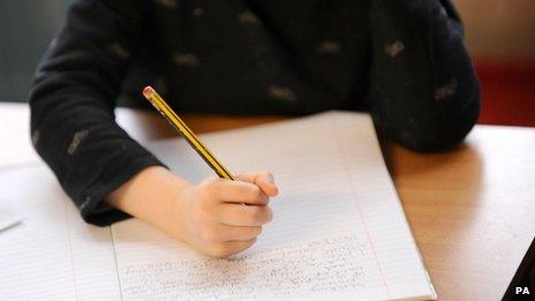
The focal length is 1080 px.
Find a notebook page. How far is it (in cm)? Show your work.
Position in the image: (306, 224)
Edge pixels: (117, 249), (398, 203)
Size in pixels = sqrt((398 - 117)^2 + (249 - 203)^2) = 285 px
Real size: about 21.6 cm
Depth = focal length * real size / size in pixels = 1080 * 21.6 / 285 = 81.9 cm
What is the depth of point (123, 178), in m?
0.85
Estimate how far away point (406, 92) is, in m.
0.92
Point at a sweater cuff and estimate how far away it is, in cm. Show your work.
Position in the image: (100, 192)
Edge pixels: (85, 220), (149, 155)
Size in pixels = sqrt((149 - 85)^2 + (220 - 155)^2) = 91 px
Real size: about 7.2 cm
Depth = focal length * real size / size in pixels = 1080 * 7.2 / 91 = 85.5 cm
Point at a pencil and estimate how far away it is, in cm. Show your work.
Position in the image: (186, 133)
Edge pixels: (144, 88), (230, 179)
Size in pixels = sqrt((230 - 144)^2 + (179 - 88)^2) = 125 px
Real size: about 8.6 cm
Depth = focal length * real size / size in pixels = 1080 * 8.6 / 125 = 74.3 cm
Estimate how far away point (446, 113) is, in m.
0.91
